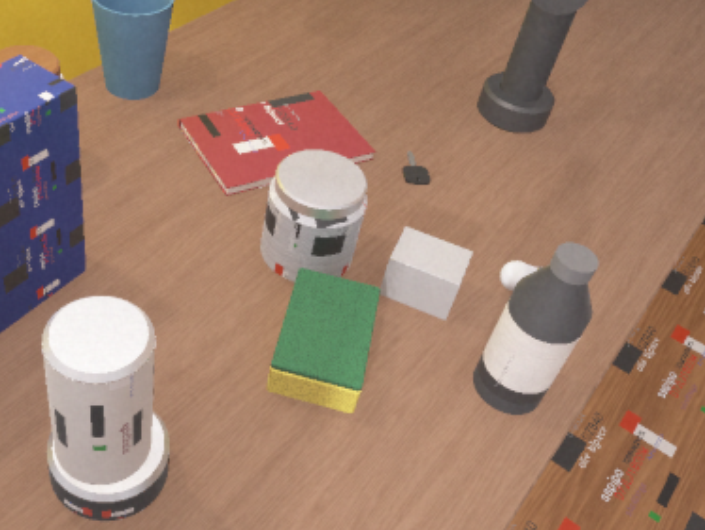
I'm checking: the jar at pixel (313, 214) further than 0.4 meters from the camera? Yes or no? yes
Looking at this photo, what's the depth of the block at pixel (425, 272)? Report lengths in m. around 0.718 meters
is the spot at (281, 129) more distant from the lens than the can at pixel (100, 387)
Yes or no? yes
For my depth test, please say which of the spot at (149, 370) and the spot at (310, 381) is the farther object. the spot at (310, 381)
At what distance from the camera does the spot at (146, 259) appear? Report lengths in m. around 0.727 meters
